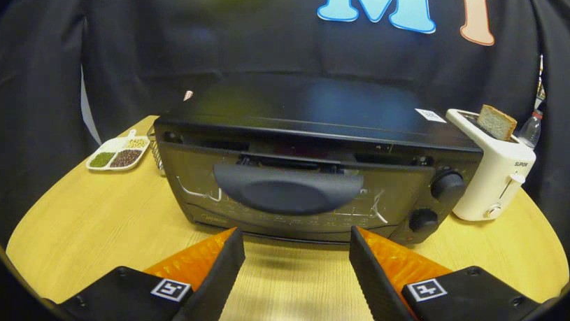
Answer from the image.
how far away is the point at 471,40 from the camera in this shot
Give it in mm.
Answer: 484
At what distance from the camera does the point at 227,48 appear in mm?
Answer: 603
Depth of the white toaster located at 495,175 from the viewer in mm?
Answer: 210
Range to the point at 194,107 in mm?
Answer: 203
